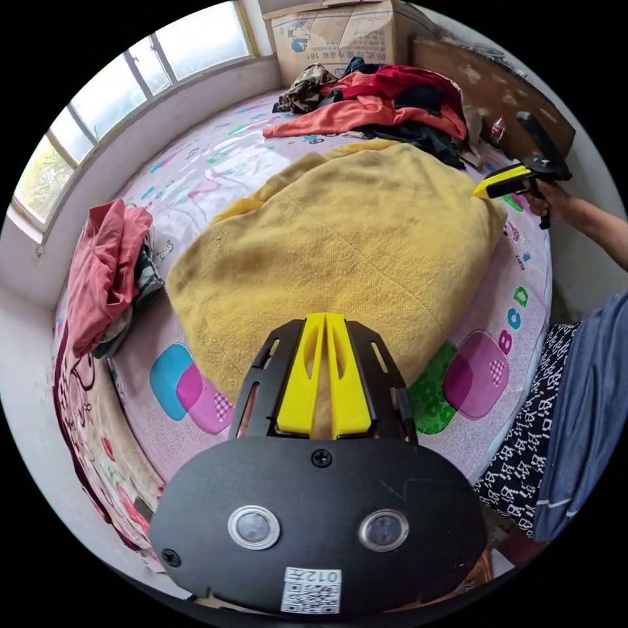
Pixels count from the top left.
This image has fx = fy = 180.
pixel x=295, y=478 z distance from camera (cm): 4.1
pixel x=269, y=420 z distance from camera (cm): 6.3
pixel x=214, y=417 z distance from camera (cm): 23.9
pixel x=432, y=443 z distance from camera (cm): 19.4
pixel x=454, y=339 z distance from camera (cm): 23.1
pixel x=415, y=408 z distance from camera (cm): 21.5
pixel x=469, y=382 distance from viewpoint (cm): 21.0
direct distance pixel x=415, y=408–pixel x=295, y=478 (cm): 23.8
